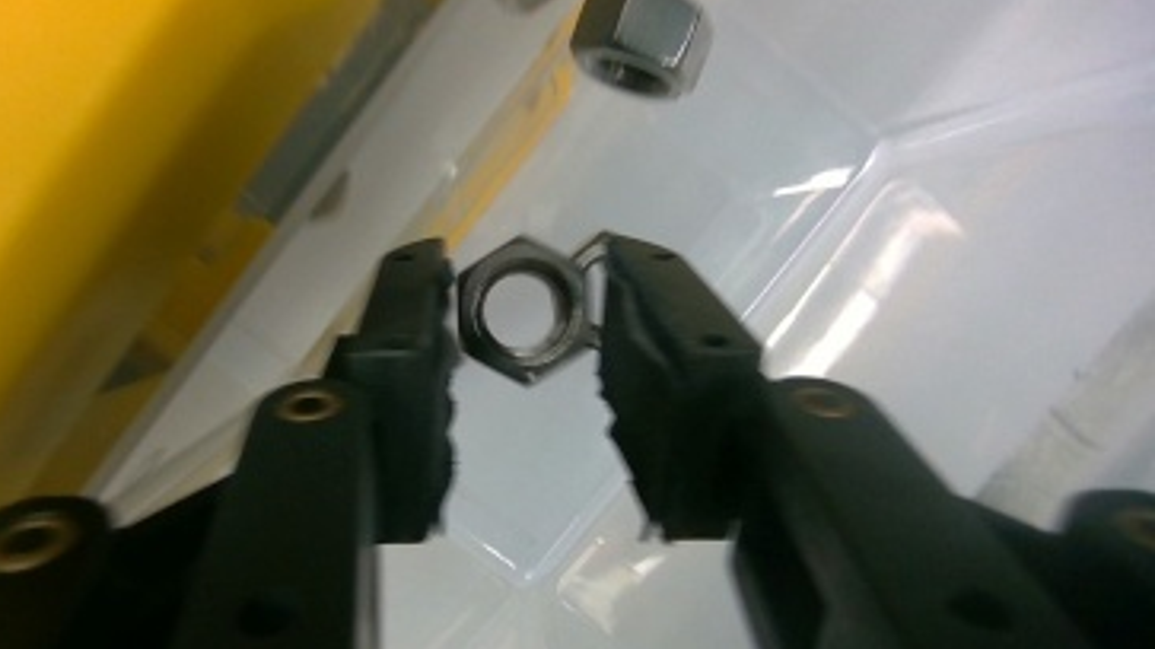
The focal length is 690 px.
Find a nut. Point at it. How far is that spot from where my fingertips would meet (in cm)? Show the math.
Where the fingertips would meet: at (542, 337), depth ≈ 11.2 cm
Nut: at (641, 30), depth ≈ 11.3 cm
Forward = object depth - fingertip depth = 11.3 - 11.2 = 0.1 cm
Right of the fingertips ≈ 1.7 cm
Down from the fingertips ≈ -5.1 cm
Total distance = √(forward² + right² + down²) = √(0.1² + 1.7² + (-5.1)²) = 5.4 cm
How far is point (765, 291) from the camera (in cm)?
35.6
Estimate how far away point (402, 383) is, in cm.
8.5
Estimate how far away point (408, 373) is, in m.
0.084
